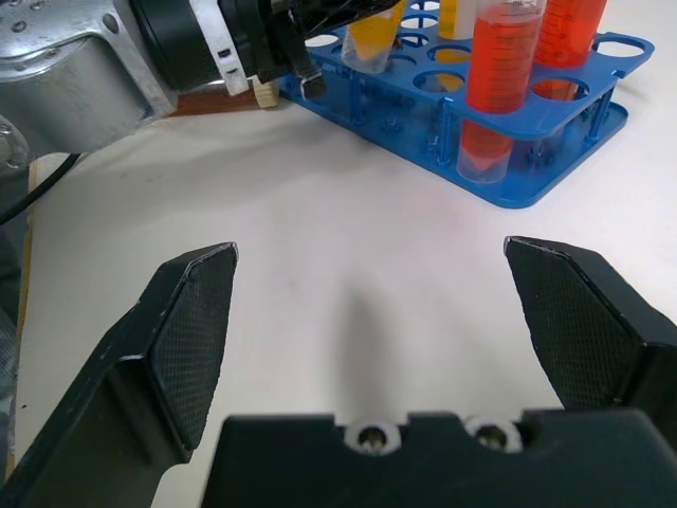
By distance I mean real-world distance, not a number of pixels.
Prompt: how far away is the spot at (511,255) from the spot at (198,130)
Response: 26.3 centimeters

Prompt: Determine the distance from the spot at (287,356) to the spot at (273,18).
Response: 14.6 centimeters

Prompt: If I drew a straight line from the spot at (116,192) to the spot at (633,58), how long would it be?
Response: 31.5 centimeters

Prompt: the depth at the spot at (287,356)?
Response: 17.1 centimeters

